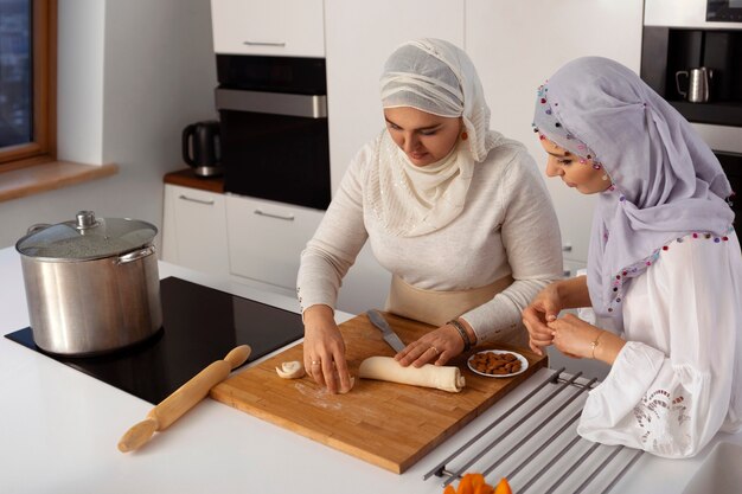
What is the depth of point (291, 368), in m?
1.509
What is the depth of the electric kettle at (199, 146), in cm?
355.7
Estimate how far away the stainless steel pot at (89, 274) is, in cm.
162.1
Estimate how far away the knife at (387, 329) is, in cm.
165.7
